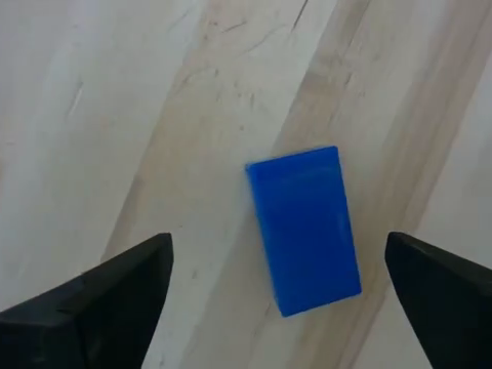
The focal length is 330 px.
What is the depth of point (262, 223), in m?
0.123
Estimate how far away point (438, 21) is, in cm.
13.8
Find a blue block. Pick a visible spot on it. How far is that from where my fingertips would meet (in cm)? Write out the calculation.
Where the fingertips would meet: pixel (281, 245), depth ≈ 11.0 cm
Blue block: pixel (304, 230), depth ≈ 12.6 cm
Ahead = object depth − fingertip depth = 12.6 − 11.0 = 1.6 cm
Right of the fingertips ≈ 1.0 cm
Down from the fingertips ≈ -0.3 cm
Distance = √(ahead² + right² + down²) = √(1.6² + 1.0² + (-0.3)²) = 1.9 cm
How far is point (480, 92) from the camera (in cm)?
14.5
